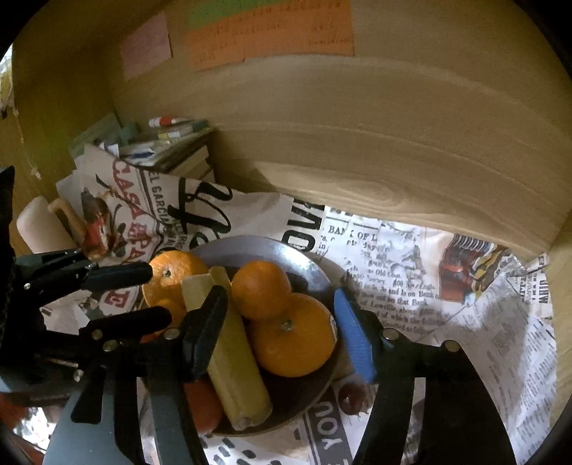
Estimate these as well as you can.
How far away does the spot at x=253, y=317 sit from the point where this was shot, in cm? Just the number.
13.3
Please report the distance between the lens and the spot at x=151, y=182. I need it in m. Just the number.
0.217
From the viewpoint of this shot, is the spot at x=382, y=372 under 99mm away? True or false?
true
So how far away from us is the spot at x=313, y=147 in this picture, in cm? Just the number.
23.3
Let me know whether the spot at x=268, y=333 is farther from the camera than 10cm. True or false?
true
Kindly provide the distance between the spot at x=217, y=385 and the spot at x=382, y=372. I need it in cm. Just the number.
10.1
